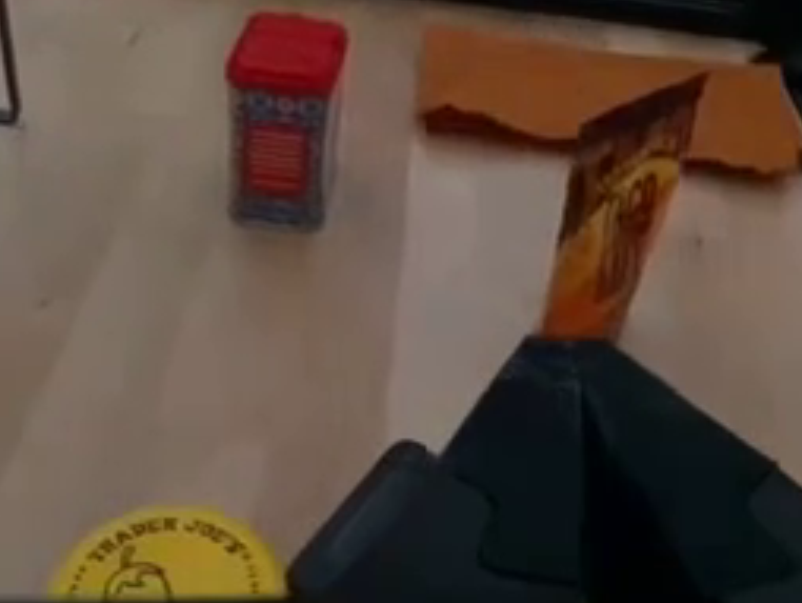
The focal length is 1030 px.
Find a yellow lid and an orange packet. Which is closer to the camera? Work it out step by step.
Yellow lid: at (165, 554), depth ≈ 21.1 cm
Orange packet: at (636, 137), depth ≈ 37.9 cm
Comparison: 21.1 < 37.9
Closer: yellow lid
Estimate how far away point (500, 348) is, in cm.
43.6
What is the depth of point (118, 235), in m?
0.459
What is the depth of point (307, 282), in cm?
45.3
